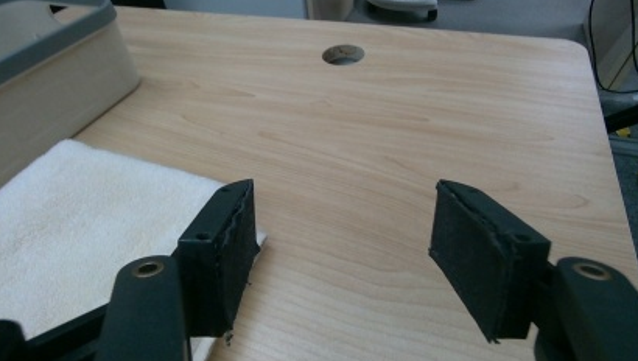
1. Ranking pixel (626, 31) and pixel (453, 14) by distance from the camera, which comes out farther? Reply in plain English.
Checking pixel (626, 31) against pixel (453, 14), the farther from the camera turns out to be pixel (453, 14).
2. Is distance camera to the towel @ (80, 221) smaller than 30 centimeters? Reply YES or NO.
YES
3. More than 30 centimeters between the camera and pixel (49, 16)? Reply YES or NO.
YES
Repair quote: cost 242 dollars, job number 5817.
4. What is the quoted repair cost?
242 dollars
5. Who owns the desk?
I can't tell from the photo who owns it.
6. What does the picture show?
A black two-fingered gripper is open over a light wood-grain table with a white cloth and part of a pale plastic container on the left.
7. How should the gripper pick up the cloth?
Pinch it gently by an edge or corner and lift slowly so it doesn't drag or bunch up.
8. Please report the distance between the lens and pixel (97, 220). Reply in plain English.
Relative to the camera, pixel (97, 220) sits at a depth of 19.4 centimeters.
